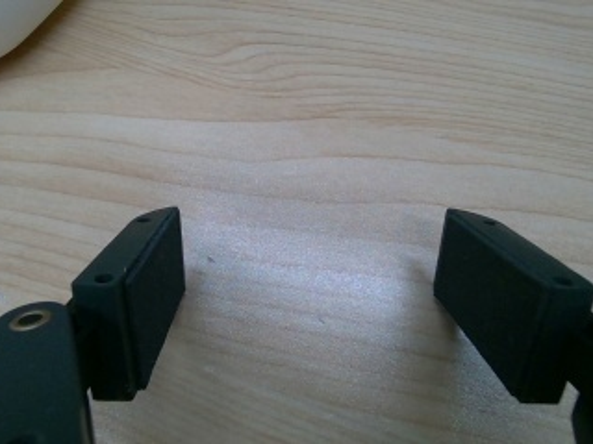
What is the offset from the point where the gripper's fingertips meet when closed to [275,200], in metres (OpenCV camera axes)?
(-0.010, -0.013, 0.005)

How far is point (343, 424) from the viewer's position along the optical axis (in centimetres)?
9.0

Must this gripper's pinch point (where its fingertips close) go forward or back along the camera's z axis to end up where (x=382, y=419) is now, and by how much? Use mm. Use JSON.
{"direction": "back", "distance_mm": 21}

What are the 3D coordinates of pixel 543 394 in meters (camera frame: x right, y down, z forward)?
(0.042, 0.029, 0.070)

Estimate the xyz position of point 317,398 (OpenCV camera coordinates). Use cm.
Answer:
(0.5, 4.1, 9.2)

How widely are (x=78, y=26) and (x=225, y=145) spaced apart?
8.4 centimetres

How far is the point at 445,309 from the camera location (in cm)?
10.5

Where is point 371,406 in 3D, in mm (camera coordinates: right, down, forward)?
(17, 42, 92)

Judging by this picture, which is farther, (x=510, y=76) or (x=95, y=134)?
(x=510, y=76)

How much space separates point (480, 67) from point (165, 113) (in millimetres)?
114

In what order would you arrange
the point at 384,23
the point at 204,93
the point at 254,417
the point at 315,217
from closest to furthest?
the point at 254,417
the point at 315,217
the point at 204,93
the point at 384,23

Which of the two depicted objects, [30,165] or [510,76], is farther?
[510,76]

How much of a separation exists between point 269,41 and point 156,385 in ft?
0.41

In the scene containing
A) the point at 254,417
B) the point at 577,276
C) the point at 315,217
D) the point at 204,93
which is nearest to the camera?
the point at 577,276

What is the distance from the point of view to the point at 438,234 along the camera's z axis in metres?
0.12

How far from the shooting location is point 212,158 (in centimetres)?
12.4

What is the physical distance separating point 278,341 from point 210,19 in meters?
0.13

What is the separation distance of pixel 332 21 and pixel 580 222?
0.366 ft

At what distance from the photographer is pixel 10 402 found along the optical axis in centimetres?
4.3

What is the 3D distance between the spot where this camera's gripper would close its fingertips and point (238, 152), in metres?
0.04

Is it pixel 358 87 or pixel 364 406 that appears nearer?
pixel 364 406

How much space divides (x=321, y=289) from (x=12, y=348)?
7.0cm

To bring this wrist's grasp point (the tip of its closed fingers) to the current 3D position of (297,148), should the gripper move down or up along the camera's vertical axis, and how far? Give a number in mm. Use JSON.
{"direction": "up", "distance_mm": 30}

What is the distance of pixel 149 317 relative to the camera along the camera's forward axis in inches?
2.70

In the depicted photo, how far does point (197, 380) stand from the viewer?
0.09m

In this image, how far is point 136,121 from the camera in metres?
0.13

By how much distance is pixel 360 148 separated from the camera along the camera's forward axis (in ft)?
0.42
